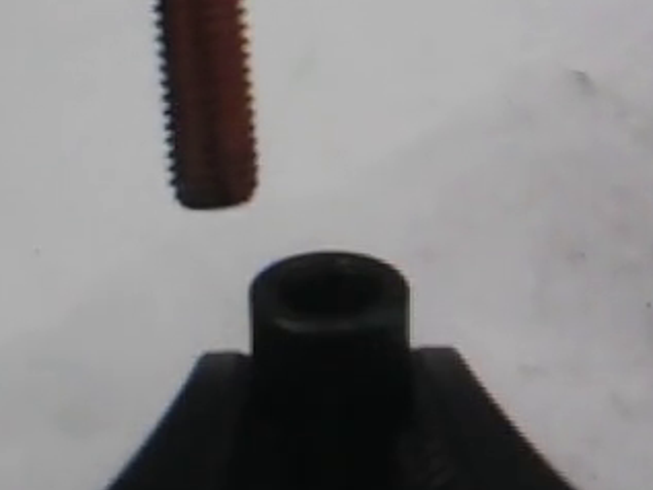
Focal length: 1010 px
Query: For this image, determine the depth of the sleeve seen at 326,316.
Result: 10.8 cm
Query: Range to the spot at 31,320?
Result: 39.3 cm
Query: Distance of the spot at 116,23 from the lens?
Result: 50.4 cm
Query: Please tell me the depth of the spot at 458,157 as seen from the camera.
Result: 38.6 cm
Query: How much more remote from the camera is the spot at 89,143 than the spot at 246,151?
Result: 34.8 cm
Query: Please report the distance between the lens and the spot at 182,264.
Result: 39.0 cm
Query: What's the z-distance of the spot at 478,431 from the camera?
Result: 9.6 cm
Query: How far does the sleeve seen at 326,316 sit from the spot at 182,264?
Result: 28.7 cm
